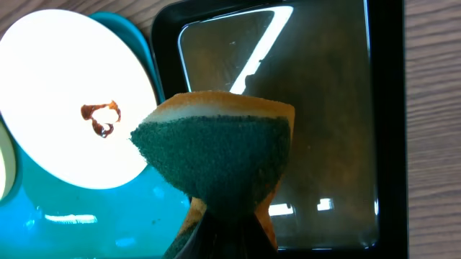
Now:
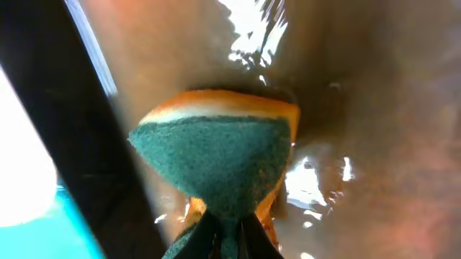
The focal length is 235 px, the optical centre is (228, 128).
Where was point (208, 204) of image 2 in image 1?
on the gripper
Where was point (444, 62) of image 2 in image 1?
[334, 93]
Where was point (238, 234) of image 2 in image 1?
on the gripper
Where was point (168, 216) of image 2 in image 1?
hidden
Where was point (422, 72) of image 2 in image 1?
[326, 96]
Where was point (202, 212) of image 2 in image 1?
on the gripper
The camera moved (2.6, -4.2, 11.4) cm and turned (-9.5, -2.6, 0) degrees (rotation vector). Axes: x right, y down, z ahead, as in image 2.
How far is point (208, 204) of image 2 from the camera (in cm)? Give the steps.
Same point in image 1: it moves with the camera, so can't triangulate
Estimated depth ≈ 7.9 cm
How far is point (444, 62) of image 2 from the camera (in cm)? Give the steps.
Same point in image 1: (334, 93)
Lens distortion: small
With the camera's turn undone = (334, 93) rotated by (9.5, 2.6, 0) degrees = (352, 50)
Disparity in x = 352 - 444 = -92 px
Pixels from centre = 352 - 228 = 124 px
Depth = (focal length · move right - pixels from centre · move ahead) / disparity = (235 · 2.6 - 124 · 11.4) / (-92) = (611 - 1413.6) / (-92) = -802.6 / (-92) = 8.7 cm
